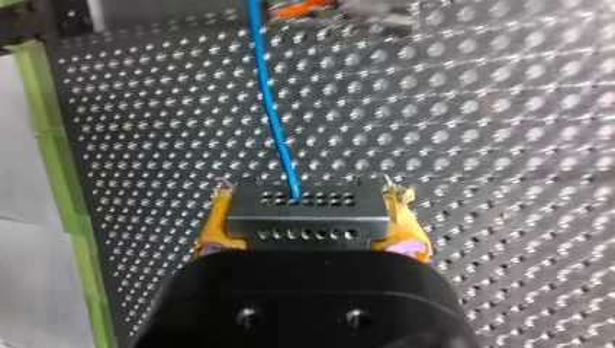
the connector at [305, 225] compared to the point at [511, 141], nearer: The connector at [305, 225].
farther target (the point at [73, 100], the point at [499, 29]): The point at [73, 100].
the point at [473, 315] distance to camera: 0.340 m.
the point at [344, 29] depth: 0.323 m.
